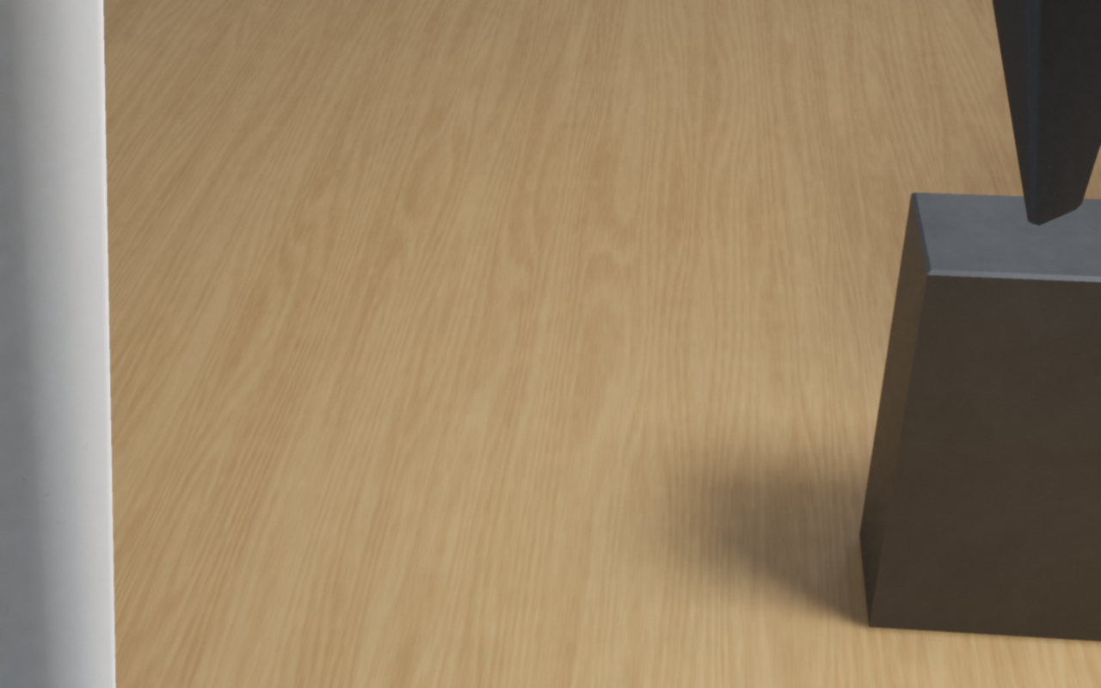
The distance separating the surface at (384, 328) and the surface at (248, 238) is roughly 0.38 m.
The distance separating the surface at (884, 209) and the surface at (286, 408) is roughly 1.12 m.
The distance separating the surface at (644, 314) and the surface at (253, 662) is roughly 0.88 m.
